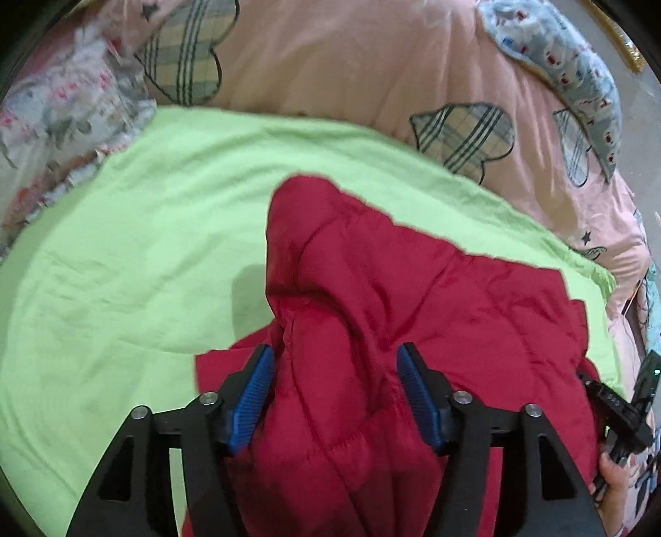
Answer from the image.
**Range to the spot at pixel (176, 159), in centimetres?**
27.4 cm.

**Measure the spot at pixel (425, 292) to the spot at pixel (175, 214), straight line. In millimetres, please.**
259 mm.

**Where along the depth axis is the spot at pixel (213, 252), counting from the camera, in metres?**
0.237 m.

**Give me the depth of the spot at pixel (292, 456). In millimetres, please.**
82 mm.

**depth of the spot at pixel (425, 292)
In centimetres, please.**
15.2 cm.

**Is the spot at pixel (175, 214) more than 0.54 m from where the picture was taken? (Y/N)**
N.

